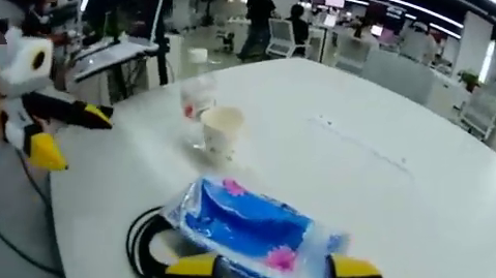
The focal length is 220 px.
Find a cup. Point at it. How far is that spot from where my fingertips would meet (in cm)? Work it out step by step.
Where the fingertips would meet: pixel (289, 249), depth: about 12.8 cm
Cup: pixel (222, 121), depth: about 32.4 cm
Forward = object depth - fingertip depth = 32.4 - 12.8 = 19.6 cm
Right of the fingertips: about -8.7 cm
Down from the fingertips: about -11.7 cm
Straight-line distance = sqrt(forward^2 + right^2 + down^2) = sqrt(19.6^2 + (-8.7)^2 + (-11.7)^2) = 24.4 cm
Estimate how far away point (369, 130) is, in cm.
51.4
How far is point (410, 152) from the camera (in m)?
0.46
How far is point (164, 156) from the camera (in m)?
0.36
